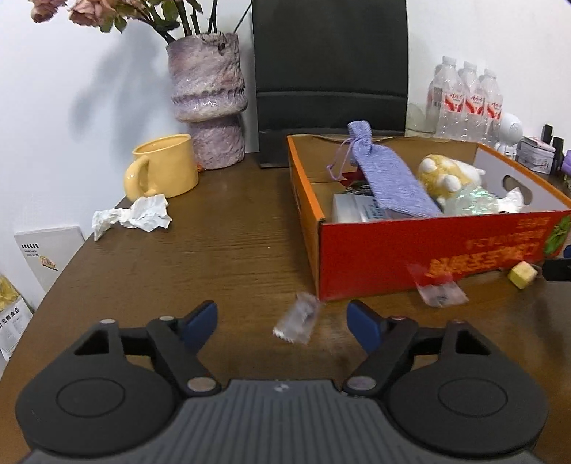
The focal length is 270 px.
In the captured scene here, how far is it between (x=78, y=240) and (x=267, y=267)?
748 mm

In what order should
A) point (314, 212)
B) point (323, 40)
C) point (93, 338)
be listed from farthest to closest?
point (323, 40), point (314, 212), point (93, 338)

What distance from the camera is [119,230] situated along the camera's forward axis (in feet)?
1.02

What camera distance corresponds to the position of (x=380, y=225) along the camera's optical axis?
6.35 inches

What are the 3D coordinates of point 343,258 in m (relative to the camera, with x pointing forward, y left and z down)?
(0.176, -0.038, 0.017)

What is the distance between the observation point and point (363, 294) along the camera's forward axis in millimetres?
199

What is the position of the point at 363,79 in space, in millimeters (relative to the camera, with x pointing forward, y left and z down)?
(381, -126, -246)

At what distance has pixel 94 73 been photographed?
0.43 m

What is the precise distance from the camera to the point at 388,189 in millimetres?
203

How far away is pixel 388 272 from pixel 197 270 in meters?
0.17

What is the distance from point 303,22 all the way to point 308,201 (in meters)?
0.34

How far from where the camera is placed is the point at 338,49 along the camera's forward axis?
357mm

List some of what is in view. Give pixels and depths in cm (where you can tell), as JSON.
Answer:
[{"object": "purple pouch", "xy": [386, 175], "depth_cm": 21.6}, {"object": "clear plastic bag", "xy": [439, 289]}, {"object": "red cardboard box", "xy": [430, 255], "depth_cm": 18.1}, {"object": "small clear wrapper", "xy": [297, 318]}, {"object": "yellow mug", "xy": [166, 171], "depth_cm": 35.7}, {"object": "crumpled white paper", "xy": [134, 216], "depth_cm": 30.8}]

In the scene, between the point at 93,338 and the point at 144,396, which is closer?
the point at 144,396

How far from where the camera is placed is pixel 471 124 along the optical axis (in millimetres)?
468

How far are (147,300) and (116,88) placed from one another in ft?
1.72

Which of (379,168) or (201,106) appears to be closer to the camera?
(379,168)

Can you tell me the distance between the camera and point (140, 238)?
0.29m
